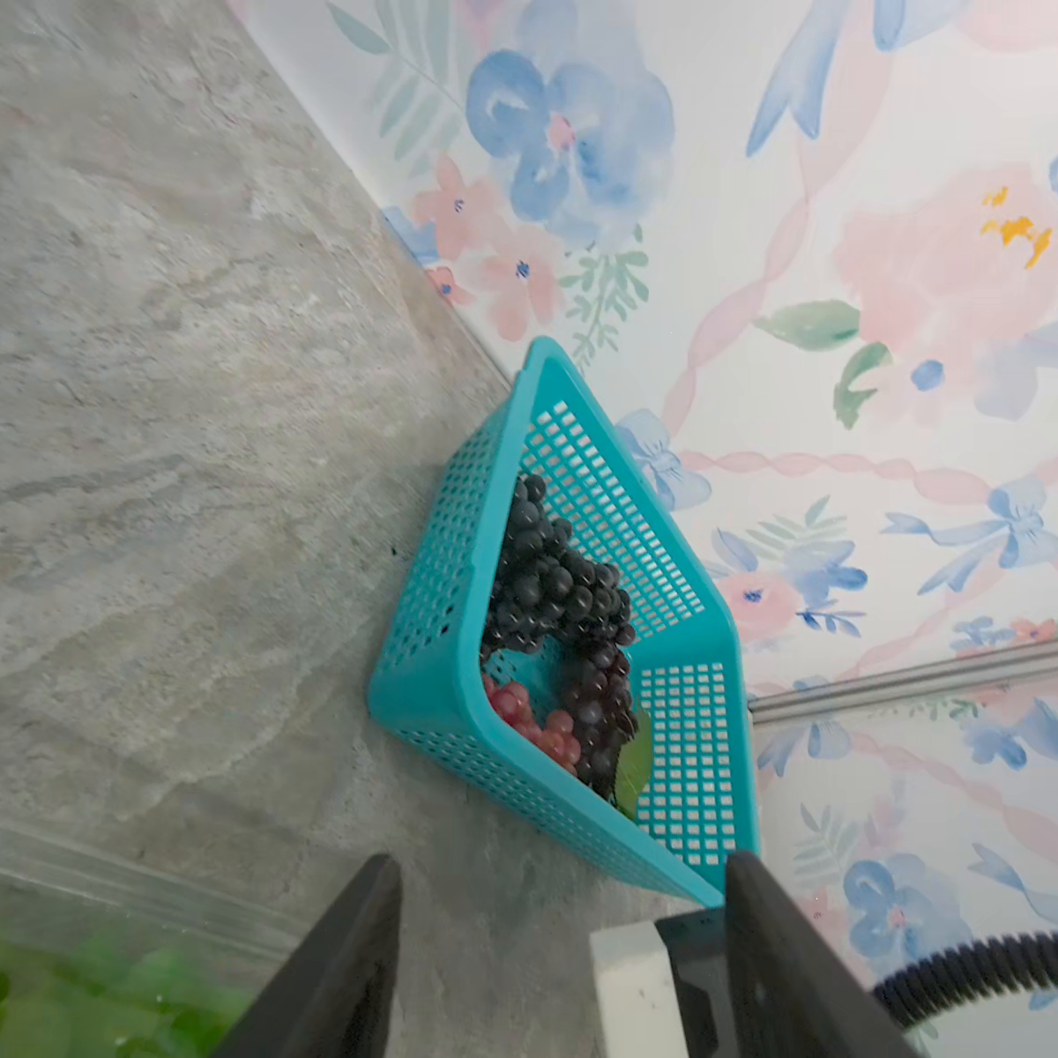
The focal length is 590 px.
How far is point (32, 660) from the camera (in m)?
0.20
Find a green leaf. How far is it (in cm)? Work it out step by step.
Position in the image: (816, 324)
Endpoints: (764, 331), (858, 322)
Apparent size = √((858 - 764)² + (331 - 322)²) = 94 px
Physical size ≈ 7.9 cm
Distance = focal length × physical size / apparent size = 590 × 7.9 / 94 = 49.6 cm
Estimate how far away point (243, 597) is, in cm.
27.2
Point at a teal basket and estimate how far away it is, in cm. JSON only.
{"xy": [546, 435], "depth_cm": 42.4}
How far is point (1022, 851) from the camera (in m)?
0.70
